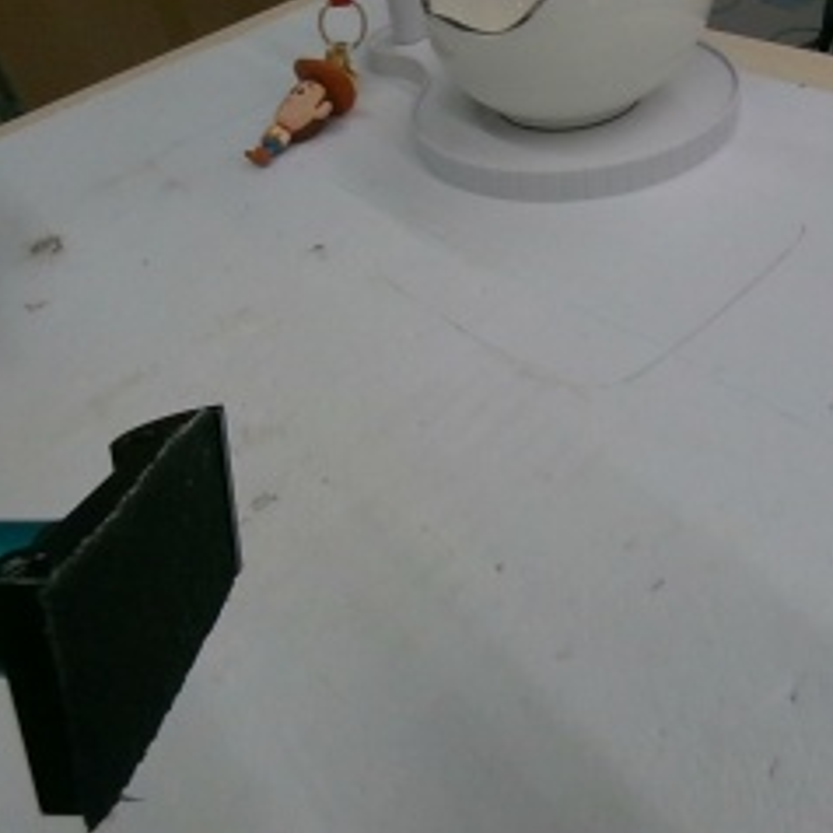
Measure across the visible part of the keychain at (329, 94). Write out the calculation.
Actual size ~ 3.7 cm
Endpoints: (294, 76), (353, 107)
Size in pixels = sqrt((353 - 294)**2 + (107 - 76)**2) = 67 px
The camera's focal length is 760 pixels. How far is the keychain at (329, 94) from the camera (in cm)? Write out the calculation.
Distance = focal length * actual size / size in pixels = 760 * 3.7 / 67 = 42.0 cm
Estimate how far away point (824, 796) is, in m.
0.161
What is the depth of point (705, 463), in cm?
22.9
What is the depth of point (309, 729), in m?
0.190
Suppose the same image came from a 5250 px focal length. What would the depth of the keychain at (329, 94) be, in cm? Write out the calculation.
Distance = focal length * actual size / size in pixels = 5250 * 3.7 / 67 = 289.9 cm
